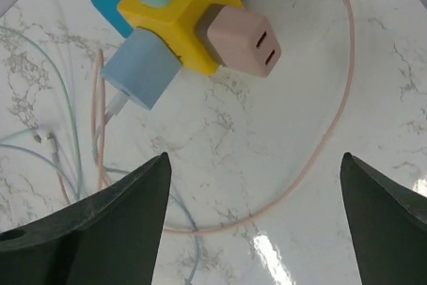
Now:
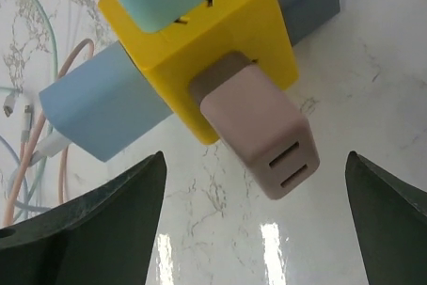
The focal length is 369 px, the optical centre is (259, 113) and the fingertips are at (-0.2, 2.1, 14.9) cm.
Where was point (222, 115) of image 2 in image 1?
[222, 32]
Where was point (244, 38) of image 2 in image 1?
out of view
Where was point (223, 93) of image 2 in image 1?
[217, 23]
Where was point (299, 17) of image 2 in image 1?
out of view
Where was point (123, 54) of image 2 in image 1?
[146, 31]
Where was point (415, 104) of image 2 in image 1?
[321, 10]
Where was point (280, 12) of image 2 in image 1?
out of view
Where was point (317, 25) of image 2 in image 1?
out of view
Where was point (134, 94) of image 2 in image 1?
[159, 55]
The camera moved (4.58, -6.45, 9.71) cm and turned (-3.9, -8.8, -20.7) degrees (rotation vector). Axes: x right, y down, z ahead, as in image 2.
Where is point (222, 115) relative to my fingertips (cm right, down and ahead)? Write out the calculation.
Match in image 1: (222, 32)
Lens distortion: small
Corrected for the turn = (222, 32) rotated by (3.9, 8.8, 20.7) degrees = (314, 8)
Disparity in y = 8 − 115 = -107 px
Pixels from centre = 8 − 113 = -105 px
Depth = (focal length × move down − pixels from centre × move ahead) ÷ disparity = (369 × (-6.45) − (-105) × 9.71) ÷ (-107) = (-2380.05 − (-1019.55)) ÷ (-107) = -1360.5 ÷ (-107) = 12.7 cm
Right of the camera = (x − centre x) × depth ÷ focal length = (222 − 259) × 12.7 ÷ 369 = -1.3 cm
Down from the camera = (y − centre y) × depth ÷ focal length = (115 − 113) × 12.7 ÷ 369 = 0.1 cm
From the fingertips = (right, down, depth) − fingertips = (-1.3, 0.1, 12.7) − (-0.2, 2.1, 14.9) = (-1.1, -2.0, -2.2) cm
Would closing now pinch that exact spot? no
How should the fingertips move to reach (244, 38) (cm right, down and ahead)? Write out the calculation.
Match in image 1: out of view, so can't triangulate
Depth by eye ≈ 14.3 cm
Right of the camera = (x − centre x) × depth ÷ focal length = (244 − 259) × 14.3 ÷ 369 = -0.6 cm
Down from the camera = (y − centre y) × depth ÷ focal length = (38 − 113) × 14.3 ÷ 369 = -2.9 cm
From the fingertips = (right, down, depth) − fingertips = (-0.6, -2.9, 14.3) − (-0.2, 2.1, 14.9) = (-0.4, -5.0, -0.6) cm
Would closing now pinch that exact spot? no
